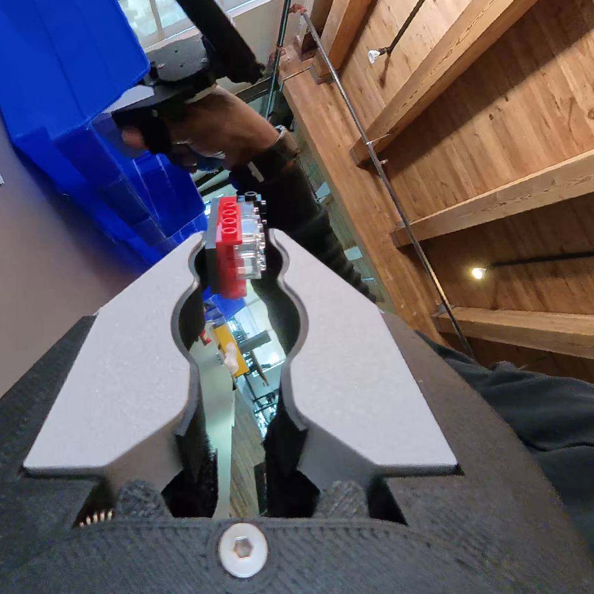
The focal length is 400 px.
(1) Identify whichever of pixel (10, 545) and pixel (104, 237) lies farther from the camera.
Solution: Measured from the camera, the farther of pixel (10, 545) and pixel (104, 237) is pixel (104, 237).
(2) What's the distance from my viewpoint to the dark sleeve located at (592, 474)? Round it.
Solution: The dark sleeve located at (592, 474) is at a depth of 31 centimetres.
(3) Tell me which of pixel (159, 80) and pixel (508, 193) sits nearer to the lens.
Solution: Of pixel (159, 80) and pixel (508, 193), the one in front from the camera's view is pixel (159, 80).
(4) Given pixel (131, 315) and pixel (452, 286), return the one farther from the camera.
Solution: Out of pixel (131, 315) and pixel (452, 286), the one further from the camera is pixel (452, 286).
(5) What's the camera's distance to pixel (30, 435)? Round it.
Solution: From where the picture was taken, pixel (30, 435) is about 6 centimetres away.
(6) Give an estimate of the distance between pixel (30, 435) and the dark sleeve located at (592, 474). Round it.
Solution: The segment joining pixel (30, 435) and the dark sleeve located at (592, 474) has a length of 35 centimetres.
